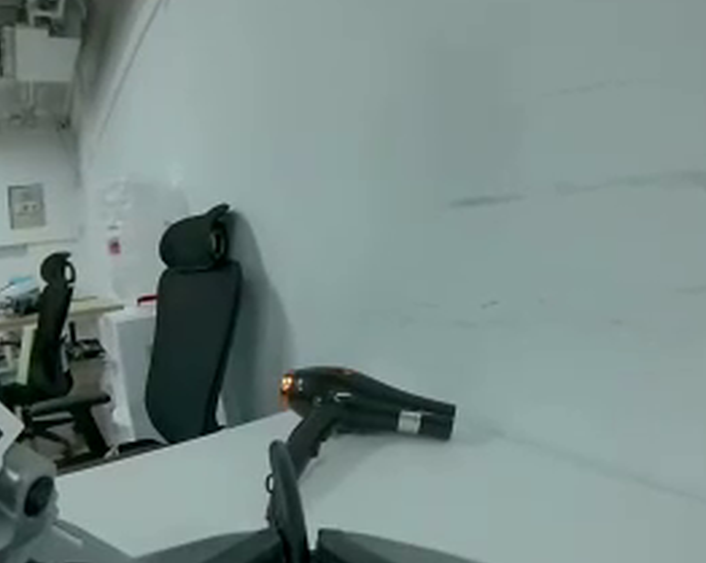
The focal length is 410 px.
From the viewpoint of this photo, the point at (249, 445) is 0.51 m away.
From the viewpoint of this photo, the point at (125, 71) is 2.07 m away.
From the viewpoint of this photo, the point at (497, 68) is 0.49 m away.
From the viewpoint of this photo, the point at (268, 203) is 0.95 m away.
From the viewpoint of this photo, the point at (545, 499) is 0.36 m away.
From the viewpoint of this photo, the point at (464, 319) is 0.56 m away.
